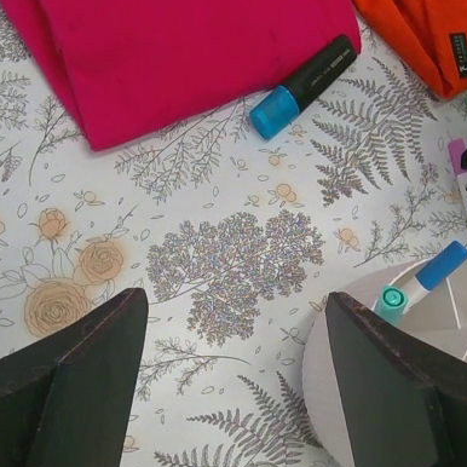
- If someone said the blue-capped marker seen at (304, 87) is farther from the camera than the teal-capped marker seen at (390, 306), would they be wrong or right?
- right
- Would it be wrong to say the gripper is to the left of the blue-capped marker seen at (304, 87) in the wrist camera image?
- no
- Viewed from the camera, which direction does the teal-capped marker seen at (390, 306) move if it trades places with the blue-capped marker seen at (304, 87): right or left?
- left
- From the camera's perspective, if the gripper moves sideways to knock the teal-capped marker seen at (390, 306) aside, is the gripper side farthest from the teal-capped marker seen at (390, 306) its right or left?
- left
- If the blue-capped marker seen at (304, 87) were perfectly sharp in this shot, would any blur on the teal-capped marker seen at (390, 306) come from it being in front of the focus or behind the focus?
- in front of the focus
